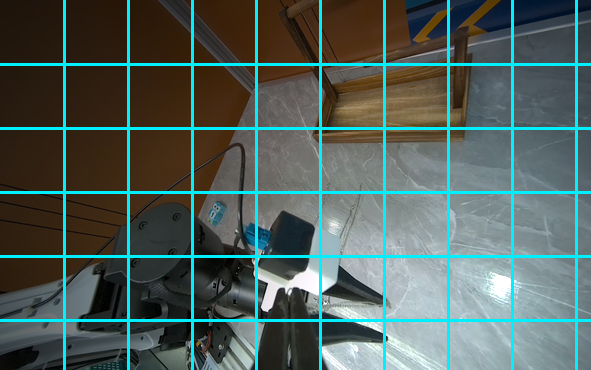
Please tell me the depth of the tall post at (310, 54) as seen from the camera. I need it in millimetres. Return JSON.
{"estimate_mm": 466}
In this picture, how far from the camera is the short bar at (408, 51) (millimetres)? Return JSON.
{"estimate_mm": 329}
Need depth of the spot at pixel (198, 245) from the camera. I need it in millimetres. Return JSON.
{"estimate_mm": 169}
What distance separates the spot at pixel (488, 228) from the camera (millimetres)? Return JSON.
{"estimate_mm": 309}
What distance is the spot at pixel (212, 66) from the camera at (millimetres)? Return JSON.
{"estimate_mm": 791}
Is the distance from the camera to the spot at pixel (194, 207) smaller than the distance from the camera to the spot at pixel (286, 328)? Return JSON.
{"estimate": false}
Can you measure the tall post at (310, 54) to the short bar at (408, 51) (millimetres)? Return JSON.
{"estimate_mm": 210}
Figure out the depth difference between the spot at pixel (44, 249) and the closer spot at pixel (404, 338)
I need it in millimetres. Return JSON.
{"estimate_mm": 220}
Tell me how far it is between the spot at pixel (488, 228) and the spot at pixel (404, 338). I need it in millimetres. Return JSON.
{"estimate_mm": 199}
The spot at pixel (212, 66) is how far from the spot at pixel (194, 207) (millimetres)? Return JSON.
{"estimate_mm": 511}
